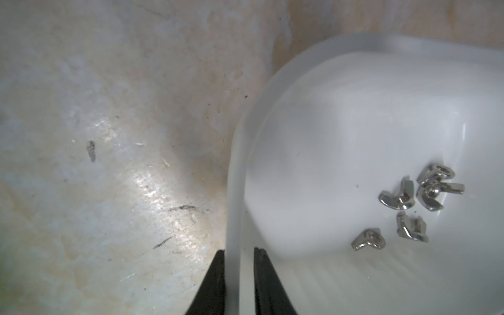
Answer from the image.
L/R of the shiny silver metal wing nut seen at (370, 239) w.r.t. gripper: right
the shiny silver metal wing nut seen at (370, 239) along-axis offset from the jaw tips: 2.1in
